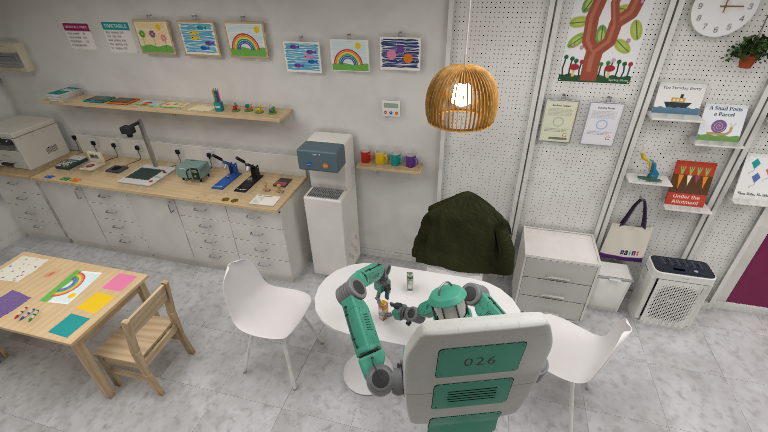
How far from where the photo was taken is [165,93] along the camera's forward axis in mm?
3407

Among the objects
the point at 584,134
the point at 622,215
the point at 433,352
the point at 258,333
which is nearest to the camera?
the point at 433,352

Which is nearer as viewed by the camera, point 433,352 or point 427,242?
point 433,352

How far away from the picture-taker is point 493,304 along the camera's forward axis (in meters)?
1.673

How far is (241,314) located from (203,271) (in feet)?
4.325

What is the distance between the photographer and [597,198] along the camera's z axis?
9.496 ft

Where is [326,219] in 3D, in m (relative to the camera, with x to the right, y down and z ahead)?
(-0.458, 0.028, 3.201)

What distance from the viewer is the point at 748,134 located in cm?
243.2

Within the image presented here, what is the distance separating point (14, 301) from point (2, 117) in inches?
93.67

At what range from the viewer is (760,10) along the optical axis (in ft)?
6.946

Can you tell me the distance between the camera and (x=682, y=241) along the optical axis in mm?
2904

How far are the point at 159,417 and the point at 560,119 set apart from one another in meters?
3.180

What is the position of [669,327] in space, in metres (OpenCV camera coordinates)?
(2.120, 0.828, 2.983)

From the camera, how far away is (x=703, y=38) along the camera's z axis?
88.28 inches

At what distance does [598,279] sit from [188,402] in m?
2.967

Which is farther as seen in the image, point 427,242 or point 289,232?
point 289,232

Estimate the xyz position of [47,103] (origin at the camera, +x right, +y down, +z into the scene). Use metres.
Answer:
(-2.923, -0.977, 3.489)

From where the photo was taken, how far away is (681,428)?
2.370 meters

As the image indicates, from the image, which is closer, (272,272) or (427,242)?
(427,242)

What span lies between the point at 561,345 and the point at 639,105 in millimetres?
1543

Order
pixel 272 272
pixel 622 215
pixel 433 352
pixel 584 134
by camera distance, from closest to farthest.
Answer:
pixel 433 352, pixel 584 134, pixel 622 215, pixel 272 272

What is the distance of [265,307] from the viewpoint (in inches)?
104.01

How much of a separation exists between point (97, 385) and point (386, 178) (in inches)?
94.83
